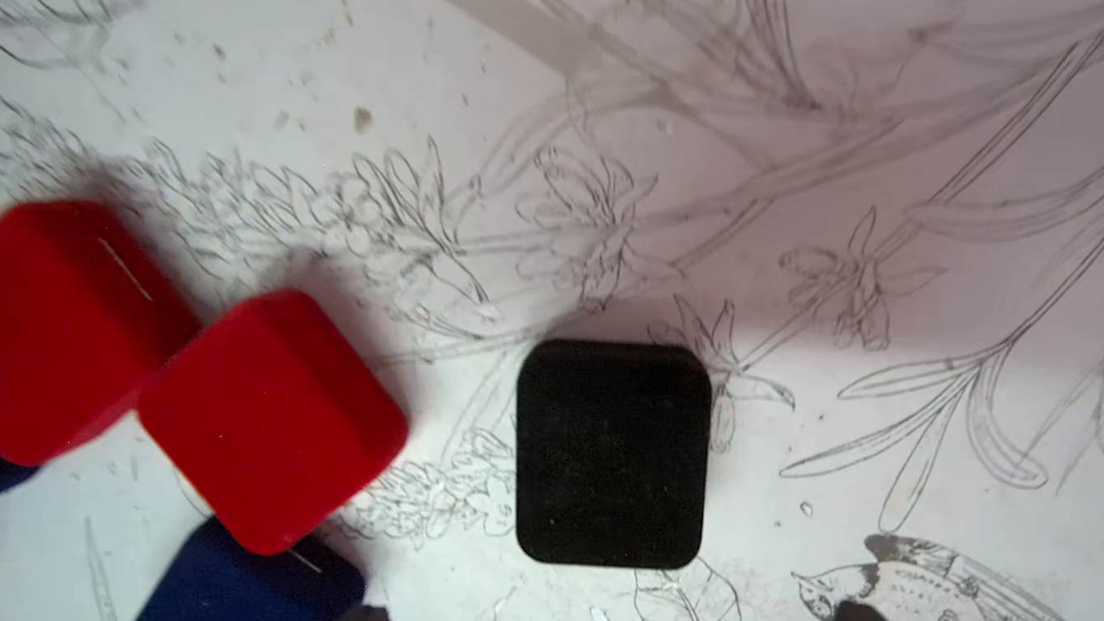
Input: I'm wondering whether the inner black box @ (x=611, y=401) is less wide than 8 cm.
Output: yep
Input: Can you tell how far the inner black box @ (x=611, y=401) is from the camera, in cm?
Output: 14.8 cm
